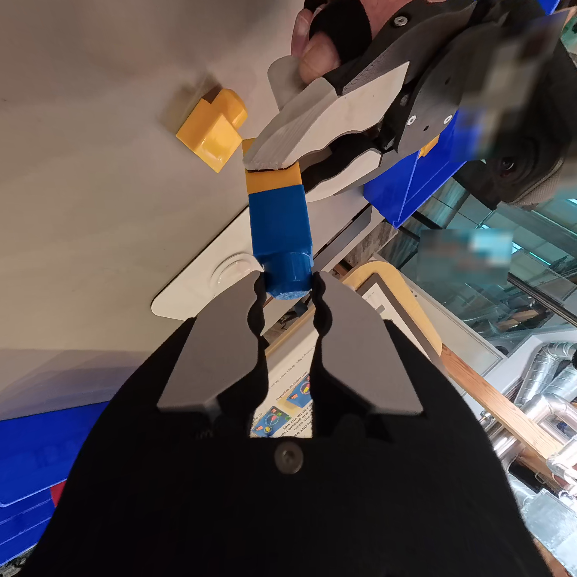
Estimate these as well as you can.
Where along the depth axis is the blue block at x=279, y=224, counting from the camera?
roughly 5.0 inches
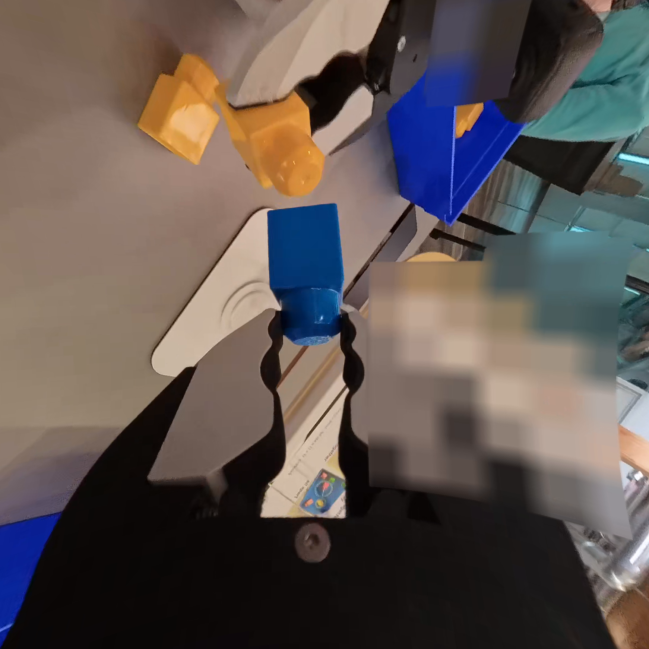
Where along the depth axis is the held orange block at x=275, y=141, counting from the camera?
roughly 5.4 inches
